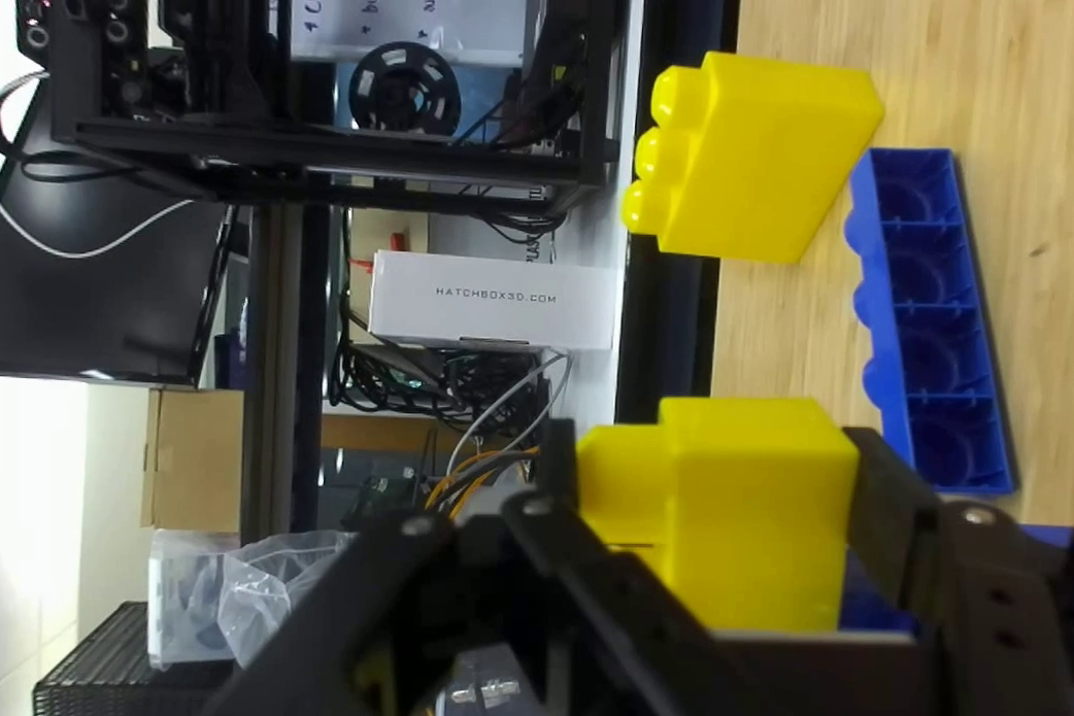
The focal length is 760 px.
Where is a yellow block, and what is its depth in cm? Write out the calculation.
Location: (746, 156)
Edges: (741, 258), (766, 59)
Size in the image = √((766 − 741)² + (258 − 59)²) = 201 px
True size ≈ 10.1 cm
Depth = focal length × true size / size in the image = 760 × 10.1 / 201 = 38.2 cm
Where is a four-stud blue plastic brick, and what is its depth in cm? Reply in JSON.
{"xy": [930, 374], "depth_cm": 26.5}
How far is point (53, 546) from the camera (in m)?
2.88
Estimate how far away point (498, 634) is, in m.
0.12
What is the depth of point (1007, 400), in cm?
25.5
